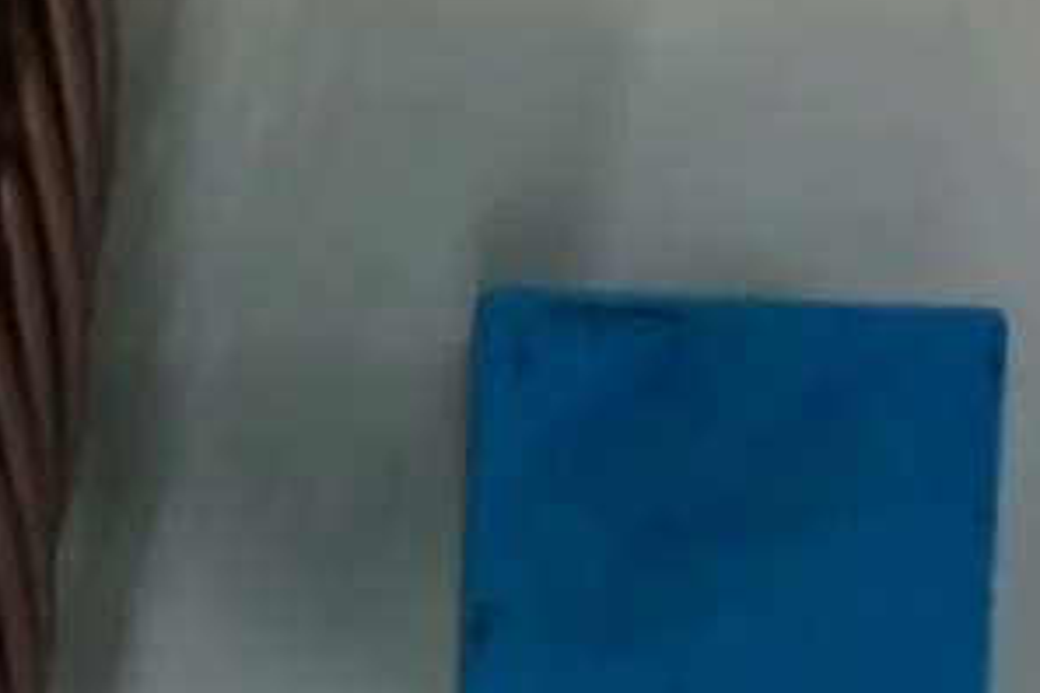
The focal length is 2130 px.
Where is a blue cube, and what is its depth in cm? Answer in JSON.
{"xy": [730, 537], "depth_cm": 19.9}
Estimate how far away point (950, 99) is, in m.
0.246
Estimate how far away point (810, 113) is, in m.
0.247
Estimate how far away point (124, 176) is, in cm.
25.0
